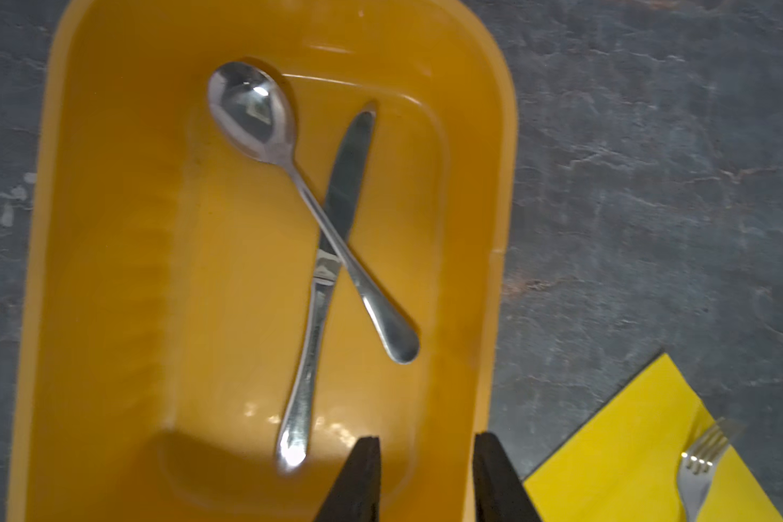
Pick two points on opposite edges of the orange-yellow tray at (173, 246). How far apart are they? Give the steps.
Real size ≈ 16.7 cm
Edge pixels: (30, 251), (499, 294)
Size in the image = √((499 - 30)² + (294 - 251)²) = 471 px
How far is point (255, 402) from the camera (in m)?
0.192
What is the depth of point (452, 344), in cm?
17.2
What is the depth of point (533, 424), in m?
0.210
